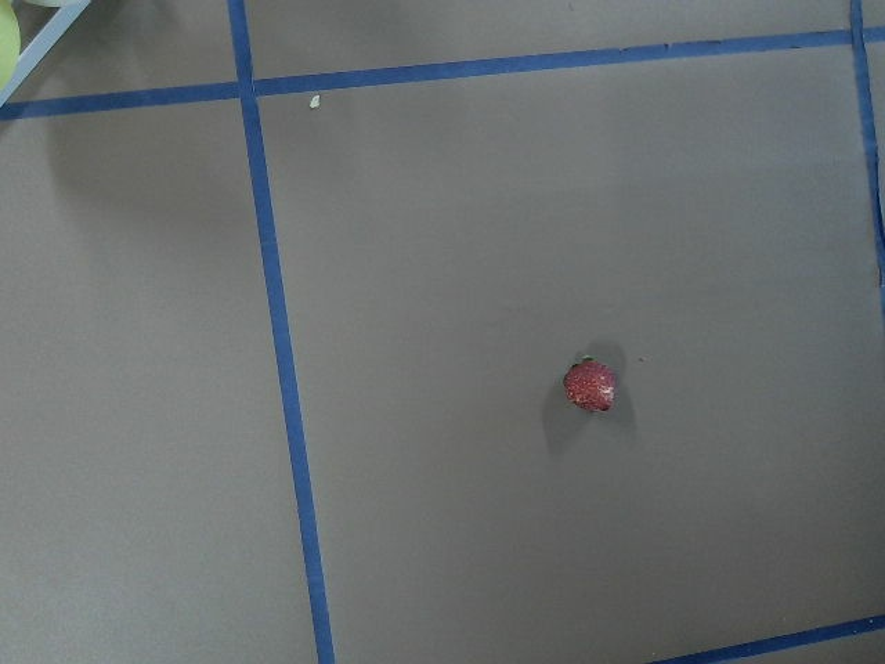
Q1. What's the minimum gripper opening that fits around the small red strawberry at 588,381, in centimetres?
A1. 3 cm

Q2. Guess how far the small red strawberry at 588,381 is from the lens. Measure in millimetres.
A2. 383 mm

